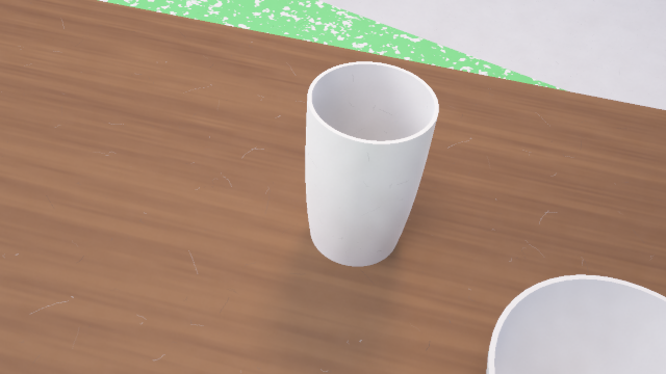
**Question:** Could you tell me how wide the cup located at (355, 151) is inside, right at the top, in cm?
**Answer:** About 5.1cm

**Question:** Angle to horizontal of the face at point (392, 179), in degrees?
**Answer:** About 89°

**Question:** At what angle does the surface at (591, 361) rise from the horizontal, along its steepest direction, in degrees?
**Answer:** About 55°

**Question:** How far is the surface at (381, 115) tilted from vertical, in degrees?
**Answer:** About 1°

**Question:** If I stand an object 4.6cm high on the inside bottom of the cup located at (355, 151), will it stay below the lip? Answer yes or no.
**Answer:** Yes

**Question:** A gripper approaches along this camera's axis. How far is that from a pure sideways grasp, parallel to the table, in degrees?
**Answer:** About 46°

